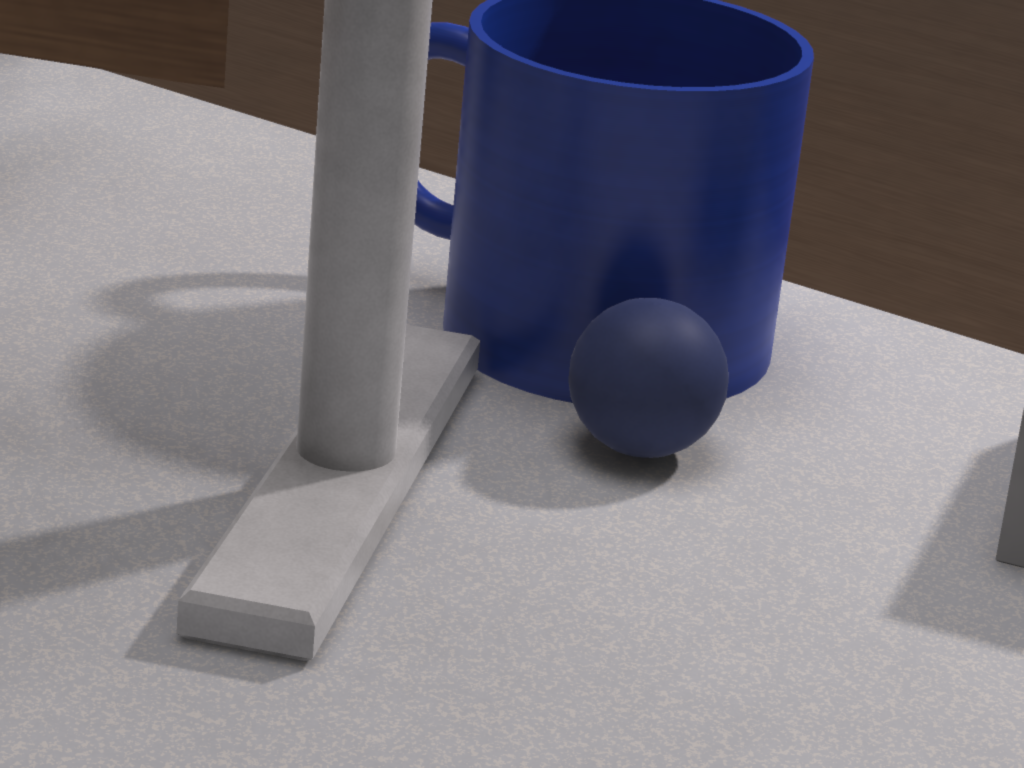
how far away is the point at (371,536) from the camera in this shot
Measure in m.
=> I'd say 0.607 m.
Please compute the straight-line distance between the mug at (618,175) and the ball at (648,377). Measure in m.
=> Looks like 0.056 m.
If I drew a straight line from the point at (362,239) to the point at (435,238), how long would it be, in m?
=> About 0.197 m, straight-line.
